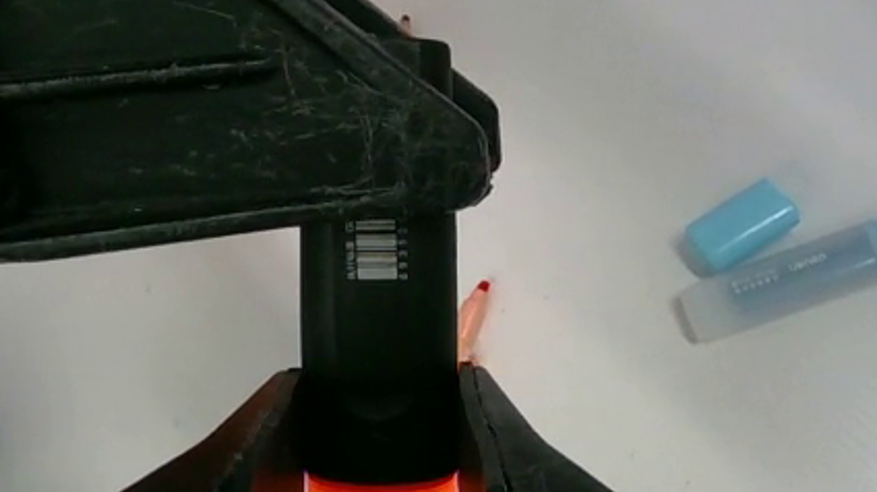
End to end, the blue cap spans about 4 cm.
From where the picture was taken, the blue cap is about 32 cm away.
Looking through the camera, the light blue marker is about 31 cm away.
